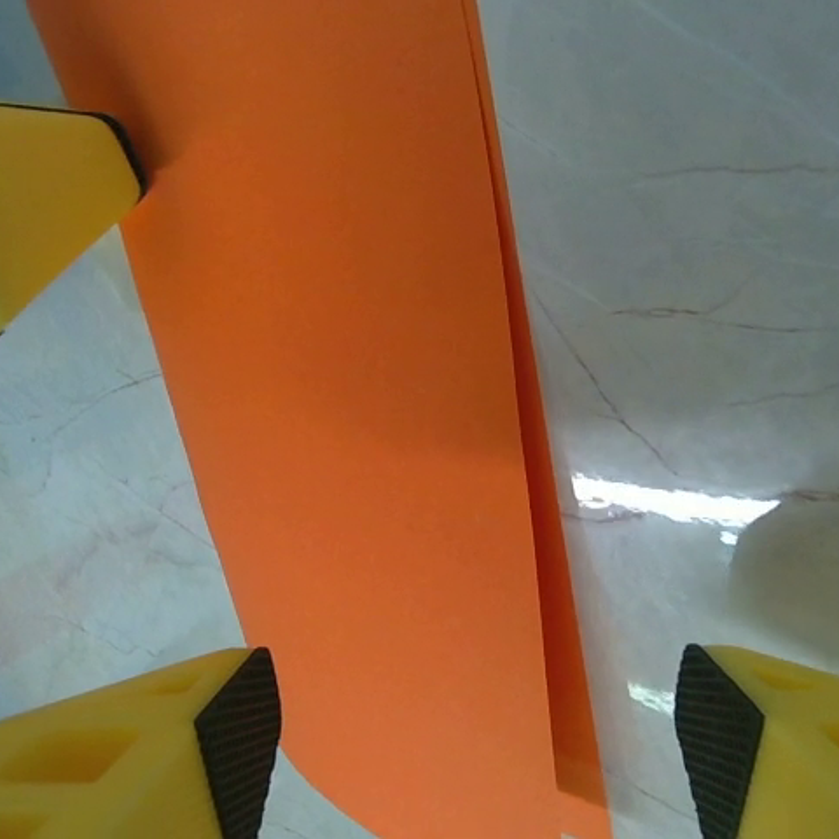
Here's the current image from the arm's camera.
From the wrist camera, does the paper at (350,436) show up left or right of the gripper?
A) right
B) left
B)
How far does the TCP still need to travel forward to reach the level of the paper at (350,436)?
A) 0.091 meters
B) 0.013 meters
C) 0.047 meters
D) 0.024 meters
C)
